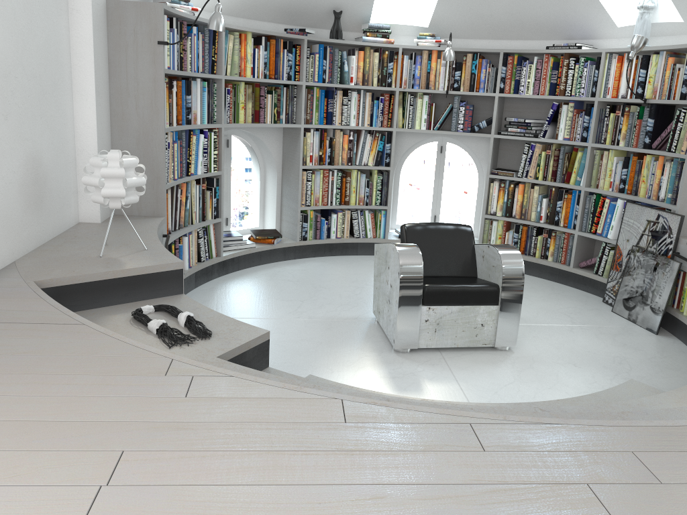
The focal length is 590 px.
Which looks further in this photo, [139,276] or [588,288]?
[588,288]

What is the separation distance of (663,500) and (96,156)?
282 centimetres

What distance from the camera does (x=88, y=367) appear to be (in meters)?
1.83

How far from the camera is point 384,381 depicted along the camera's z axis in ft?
11.0

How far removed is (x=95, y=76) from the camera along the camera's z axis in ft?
11.6

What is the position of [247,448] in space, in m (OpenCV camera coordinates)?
(-0.23, 0.51, 1.46)

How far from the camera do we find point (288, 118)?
5458 mm

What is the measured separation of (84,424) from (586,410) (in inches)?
75.5

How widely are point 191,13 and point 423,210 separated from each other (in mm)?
27470

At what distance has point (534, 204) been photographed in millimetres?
5537

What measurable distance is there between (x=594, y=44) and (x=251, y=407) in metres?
4.94

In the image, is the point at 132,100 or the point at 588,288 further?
the point at 588,288

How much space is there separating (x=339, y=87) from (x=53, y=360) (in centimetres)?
431

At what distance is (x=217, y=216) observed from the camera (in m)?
4.95

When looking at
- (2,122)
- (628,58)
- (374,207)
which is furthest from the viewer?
(374,207)

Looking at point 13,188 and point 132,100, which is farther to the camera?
point 132,100

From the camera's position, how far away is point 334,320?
13.9 ft

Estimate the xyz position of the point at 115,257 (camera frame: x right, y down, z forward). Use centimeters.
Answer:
(-115, 9, 300)

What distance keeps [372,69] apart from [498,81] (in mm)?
1178

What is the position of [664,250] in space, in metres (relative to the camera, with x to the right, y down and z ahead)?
(2.37, 0.08, 4.39)

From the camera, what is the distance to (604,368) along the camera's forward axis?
3.69 m

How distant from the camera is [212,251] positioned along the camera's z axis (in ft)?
16.3

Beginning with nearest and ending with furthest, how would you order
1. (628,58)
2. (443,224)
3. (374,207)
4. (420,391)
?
(420,391) < (443,224) < (628,58) < (374,207)
